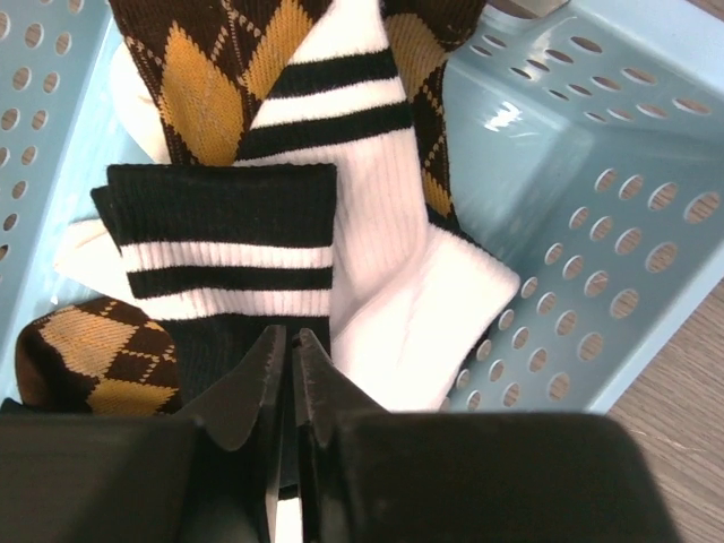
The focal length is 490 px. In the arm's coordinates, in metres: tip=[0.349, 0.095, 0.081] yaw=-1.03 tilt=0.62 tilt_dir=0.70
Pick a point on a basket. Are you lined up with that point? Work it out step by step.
Basket: pixel (612, 96)
Going straight down, the gripper lands at: (292, 316)
Error right in the image ≈ 0.091 m
Error up in the image ≈ 0.069 m
Image right, in the arm's axes = (cos(yaw), sin(yaw)) = (cos(-1.03), sin(-1.03)) = (0.515, -0.857)
Image up, in the arm's axes = (-sin(yaw), cos(yaw)) = (0.857, 0.515)
Move = error right × image right + error up × image up = 0.091 × (0.515, -0.857) + 0.069 × (0.857, 0.515) = (0.106, -0.042) m
New position = tip + move = (0.349, 0.095) + (0.106, -0.042) = (0.455, 0.053) m
Distance to move = √(0.106² + (-0.042)²) = 0.114 m
Lined up (within 0.02 m)? 0.114 ≥ 0.02, so no
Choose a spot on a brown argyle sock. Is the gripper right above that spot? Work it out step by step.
Brown argyle sock: pixel (212, 48)
Going straight down, the gripper lands at: (292, 316)
Error right in the image ≈ -0.027 m
Error up in the image ≈ 0.086 m
Image right, in the arm's axes = (cos(yaw), sin(yaw)) = (cos(-1.03), sin(-1.03)) = (0.515, -0.857)
Image up, in the arm's axes = (-sin(yaw), cos(yaw)) = (0.857, 0.515)
Move = error right × image right + error up × image up = -0.027 × (0.515, -0.857) + 0.086 × (0.857, 0.515) = (0.060, 0.067) m
New position = tip + move = (0.349, 0.095) + (0.060, 0.067) = (0.409, 0.162) m
Distance to move = √(0.060² + 0.067²) = 0.090 m
Lined up (within 0.02 m)? 0.090 ≥ 0.02, so no
